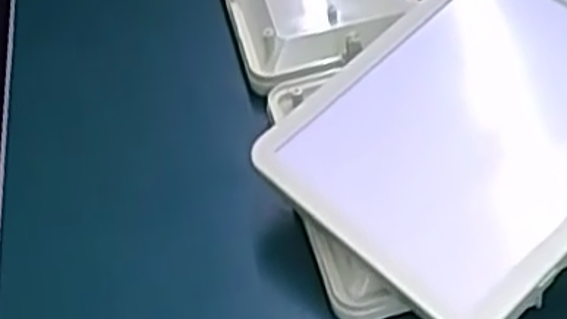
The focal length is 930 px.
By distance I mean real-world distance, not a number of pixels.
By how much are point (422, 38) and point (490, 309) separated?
105mm

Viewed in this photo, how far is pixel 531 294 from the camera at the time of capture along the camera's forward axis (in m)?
0.262

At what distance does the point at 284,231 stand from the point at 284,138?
0.041 meters

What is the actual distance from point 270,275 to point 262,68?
0.079 meters

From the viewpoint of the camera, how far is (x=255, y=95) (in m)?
0.357

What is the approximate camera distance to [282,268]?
0.323 metres

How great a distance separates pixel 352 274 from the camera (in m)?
0.291

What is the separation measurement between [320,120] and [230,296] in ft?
0.220

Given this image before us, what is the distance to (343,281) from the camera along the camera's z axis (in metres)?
0.291

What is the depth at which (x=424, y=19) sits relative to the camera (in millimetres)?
320

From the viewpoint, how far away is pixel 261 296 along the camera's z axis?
0.317 m

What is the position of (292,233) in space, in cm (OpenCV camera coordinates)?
(0.3, 2.6, 32.8)

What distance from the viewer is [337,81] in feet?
1.025

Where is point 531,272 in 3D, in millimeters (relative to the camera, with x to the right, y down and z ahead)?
(69, 32, 261)

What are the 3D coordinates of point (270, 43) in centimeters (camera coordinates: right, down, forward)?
(-0.5, -4.4, 35.1)

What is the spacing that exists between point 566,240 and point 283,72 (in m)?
0.133

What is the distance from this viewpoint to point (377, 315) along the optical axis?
296 mm
